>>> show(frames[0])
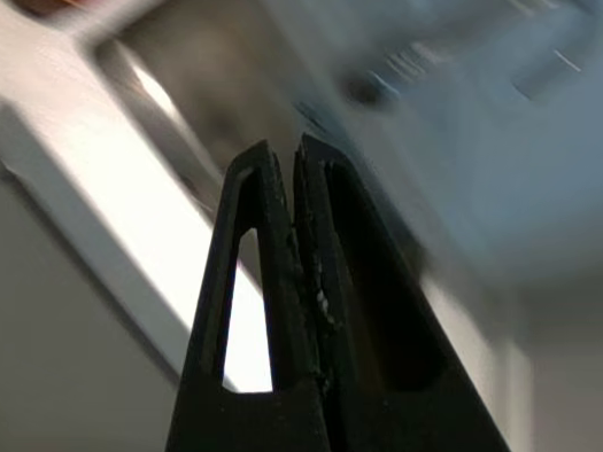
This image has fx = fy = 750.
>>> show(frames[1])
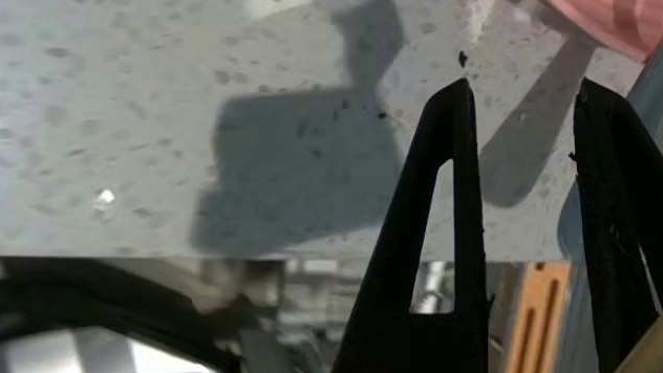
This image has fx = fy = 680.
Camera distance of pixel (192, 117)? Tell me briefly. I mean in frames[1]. Approximately 17.9cm.
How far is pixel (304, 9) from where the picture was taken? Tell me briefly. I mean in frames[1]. Pixel (304, 9) sits about 17.9cm away.
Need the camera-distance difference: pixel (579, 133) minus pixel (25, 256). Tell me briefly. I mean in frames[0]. 44.4cm farther.
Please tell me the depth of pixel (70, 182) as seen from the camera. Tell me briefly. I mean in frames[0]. Maybe 52.5cm.
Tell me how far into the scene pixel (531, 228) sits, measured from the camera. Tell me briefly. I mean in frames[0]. Its depth is about 114.2cm.
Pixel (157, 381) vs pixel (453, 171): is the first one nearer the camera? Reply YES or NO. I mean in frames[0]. YES.
